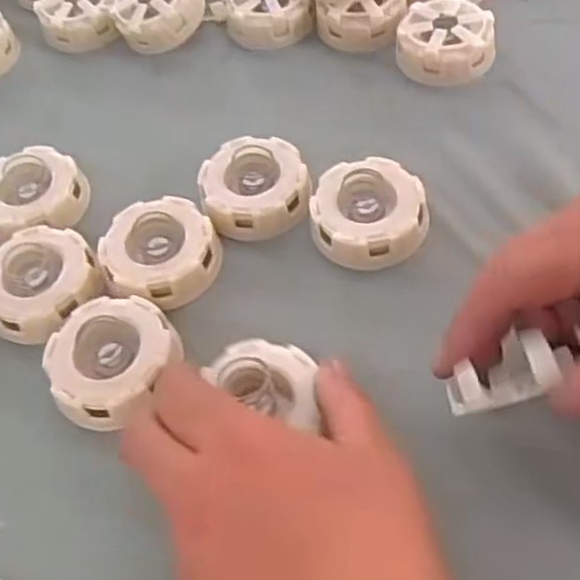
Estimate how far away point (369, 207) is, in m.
0.39
